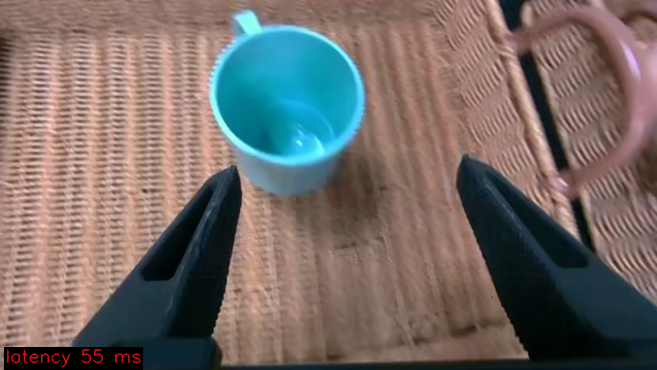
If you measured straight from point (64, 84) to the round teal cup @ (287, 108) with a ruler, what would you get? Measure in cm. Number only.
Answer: 18.5
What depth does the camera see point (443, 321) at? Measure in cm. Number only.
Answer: 24.2
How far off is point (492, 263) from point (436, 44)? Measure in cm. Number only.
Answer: 26.2
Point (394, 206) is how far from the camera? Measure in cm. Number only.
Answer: 26.4
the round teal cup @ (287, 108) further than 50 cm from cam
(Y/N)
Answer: N
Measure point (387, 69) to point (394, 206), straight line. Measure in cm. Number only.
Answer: 12.5
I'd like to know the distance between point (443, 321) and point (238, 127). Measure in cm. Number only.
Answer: 19.9
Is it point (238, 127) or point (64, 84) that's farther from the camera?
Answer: point (64, 84)
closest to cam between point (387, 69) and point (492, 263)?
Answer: point (492, 263)
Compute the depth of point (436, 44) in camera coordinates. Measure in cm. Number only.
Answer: 30.6
